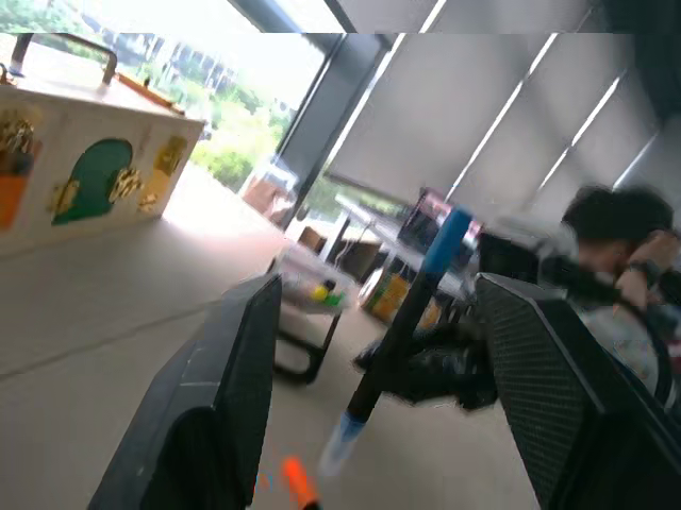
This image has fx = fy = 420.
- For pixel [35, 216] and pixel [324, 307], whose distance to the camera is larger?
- pixel [324, 307]
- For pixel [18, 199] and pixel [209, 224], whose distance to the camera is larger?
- pixel [209, 224]
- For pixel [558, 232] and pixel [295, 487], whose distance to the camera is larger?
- pixel [295, 487]
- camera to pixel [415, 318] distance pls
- 235 mm
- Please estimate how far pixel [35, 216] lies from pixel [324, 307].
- 241 mm
